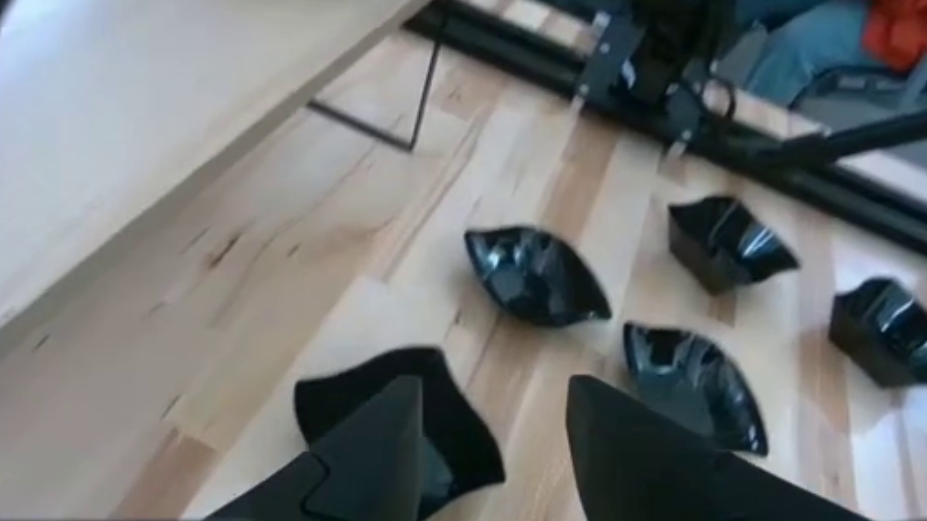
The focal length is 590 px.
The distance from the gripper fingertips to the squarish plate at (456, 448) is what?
8.4 inches.

